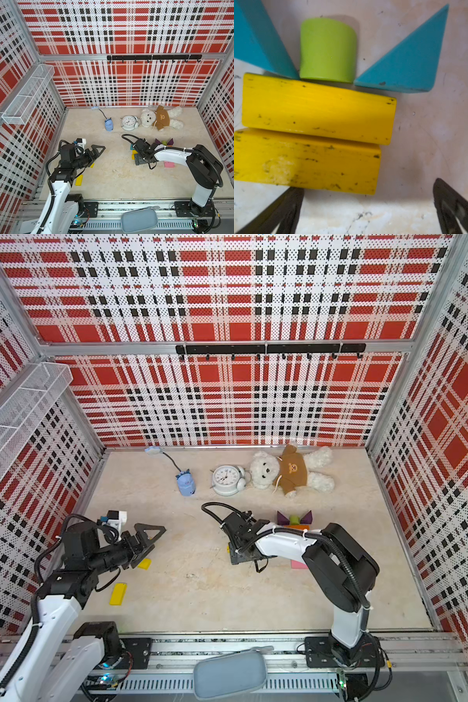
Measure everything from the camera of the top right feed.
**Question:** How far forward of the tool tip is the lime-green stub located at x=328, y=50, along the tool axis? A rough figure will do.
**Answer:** 2 centimeters

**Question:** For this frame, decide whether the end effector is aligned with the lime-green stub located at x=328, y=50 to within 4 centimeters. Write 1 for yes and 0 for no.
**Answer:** 0

